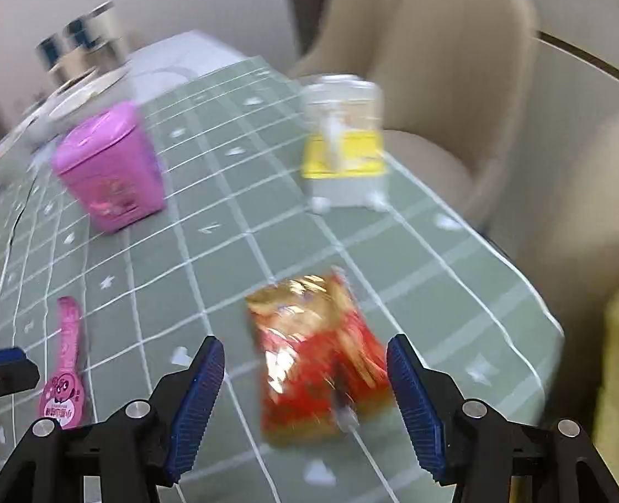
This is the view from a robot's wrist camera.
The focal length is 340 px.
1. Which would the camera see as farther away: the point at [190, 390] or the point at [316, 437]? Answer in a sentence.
The point at [316, 437] lies farther out.
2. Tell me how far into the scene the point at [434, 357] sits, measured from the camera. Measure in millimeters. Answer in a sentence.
The camera is 170 mm from the point at [434, 357].
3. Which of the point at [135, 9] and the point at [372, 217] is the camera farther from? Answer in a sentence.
The point at [135, 9] sits farther back.
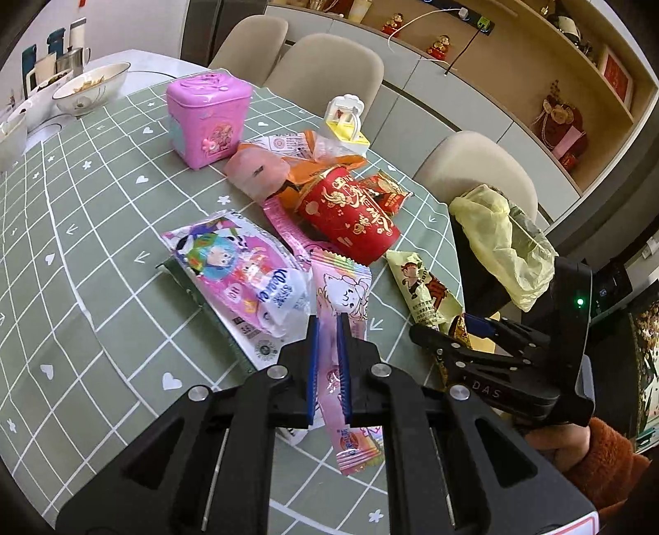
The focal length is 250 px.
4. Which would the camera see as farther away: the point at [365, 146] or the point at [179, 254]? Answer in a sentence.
The point at [365, 146] lies farther out.
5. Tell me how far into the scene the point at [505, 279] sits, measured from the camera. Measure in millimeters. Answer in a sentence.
The camera is 304 mm from the point at [505, 279].
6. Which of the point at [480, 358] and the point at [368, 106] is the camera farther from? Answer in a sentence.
The point at [368, 106] sits farther back.
